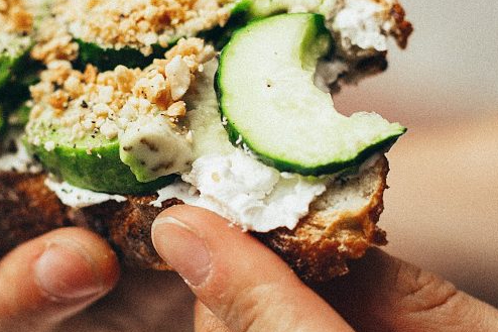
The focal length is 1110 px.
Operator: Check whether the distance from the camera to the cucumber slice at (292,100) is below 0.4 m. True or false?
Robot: true
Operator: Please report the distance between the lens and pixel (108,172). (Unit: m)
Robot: about 0.250 m
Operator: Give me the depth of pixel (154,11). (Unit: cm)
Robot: about 25.3 cm
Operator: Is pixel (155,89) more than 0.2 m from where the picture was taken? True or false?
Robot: true
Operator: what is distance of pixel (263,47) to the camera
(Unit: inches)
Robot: about 9.6 in
